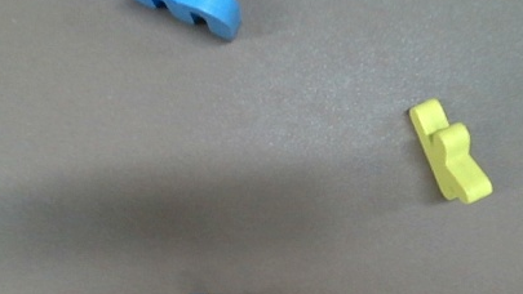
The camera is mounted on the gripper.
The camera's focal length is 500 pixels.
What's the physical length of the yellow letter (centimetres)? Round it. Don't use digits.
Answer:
four centimetres
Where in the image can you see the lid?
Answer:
not visible
